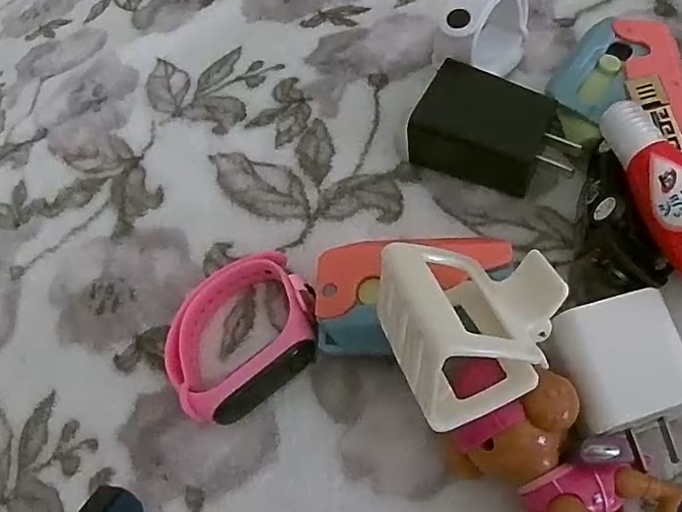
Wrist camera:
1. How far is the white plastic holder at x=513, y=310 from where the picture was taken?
18.2 cm
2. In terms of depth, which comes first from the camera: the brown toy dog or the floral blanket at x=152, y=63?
The brown toy dog
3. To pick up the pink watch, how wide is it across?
6.2 cm
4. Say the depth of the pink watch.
20.6 cm
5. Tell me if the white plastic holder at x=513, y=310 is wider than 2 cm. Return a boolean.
True
